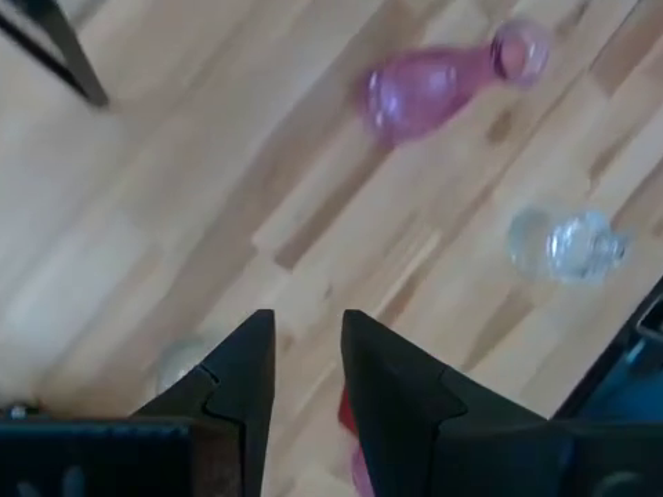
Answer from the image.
The sideways and vertical offset from the gripper's axis to the pink vase @ [426, 83] is 0.091 m to the right and 0.060 m up.
Depth-wise, along the approach, the pink vase @ [426, 83] lies in front of the fingers by 0.223 m.
